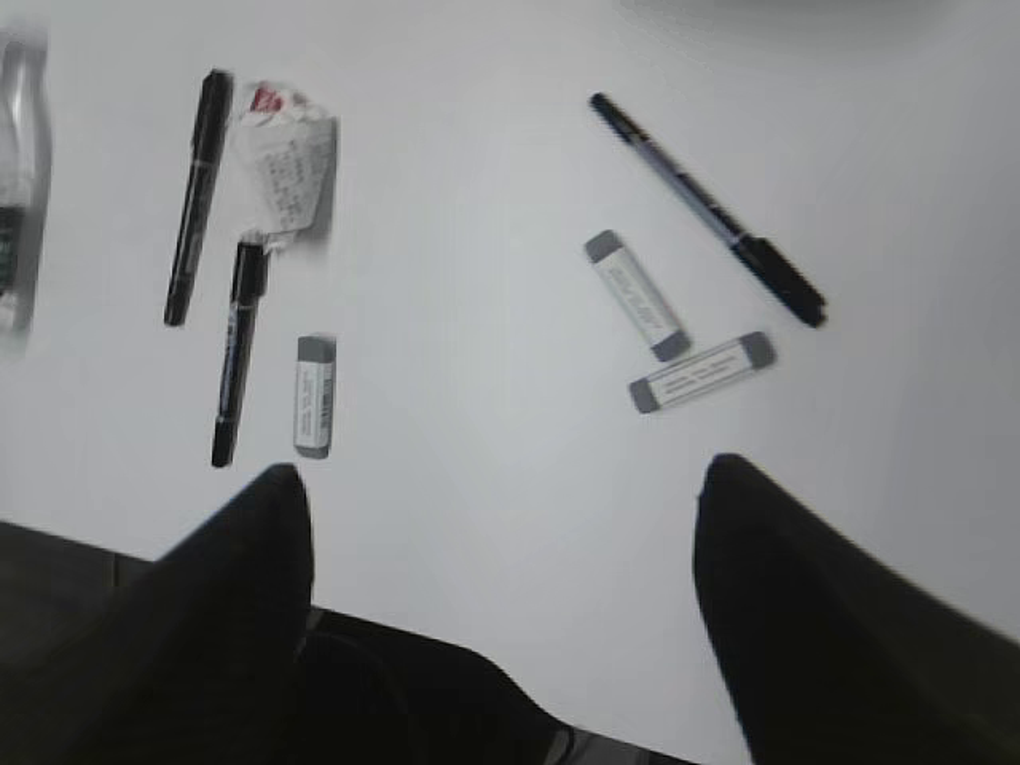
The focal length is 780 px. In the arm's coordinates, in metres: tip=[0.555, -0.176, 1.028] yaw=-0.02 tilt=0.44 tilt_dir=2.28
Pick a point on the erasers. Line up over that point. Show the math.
Erasers: at (639, 294)
Where the gripper would land: (657, 355)
Error right in the image ~ -0.009 m
Error up in the image ~ 0.028 m
Image right, in the arm's axes = (cos(yaw), sin(yaw)) = (cos(-0.02), sin(-0.02)) = (1.000, -0.020)
Image up, in the arm's axes = (-sin(yaw), cos(yaw)) = (0.020, 1.000)
Move = error right * image right + error up * image up = -0.009 * (1.000, -0.020) + 0.028 * (0.020, 1.000) = (-0.008, 0.028) m
New position = tip + move = (0.555, -0.176) + (-0.008, 0.028) = (0.547, -0.148) m
Distance to move = sqrt((-0.008)**2 + 0.028**2) = 0.029 m
Already lined up (within 0.02 m)? 0.029 >= 0.02, so no
